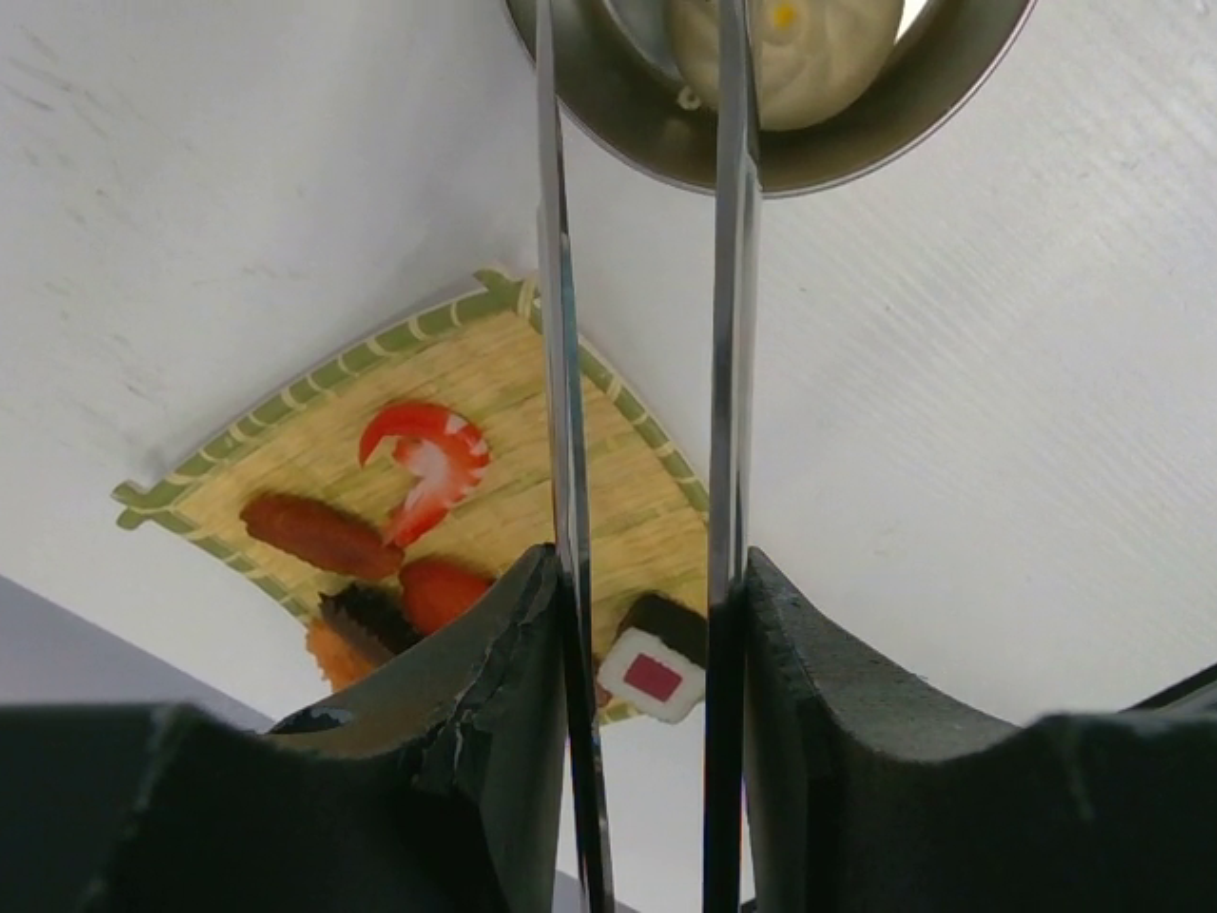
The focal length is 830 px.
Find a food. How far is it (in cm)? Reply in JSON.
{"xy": [291, 522], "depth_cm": 33.5}
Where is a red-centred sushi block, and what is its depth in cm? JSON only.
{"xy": [655, 664], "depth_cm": 33.4}
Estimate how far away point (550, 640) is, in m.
0.106
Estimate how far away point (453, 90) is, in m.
0.249
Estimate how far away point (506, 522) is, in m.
0.338
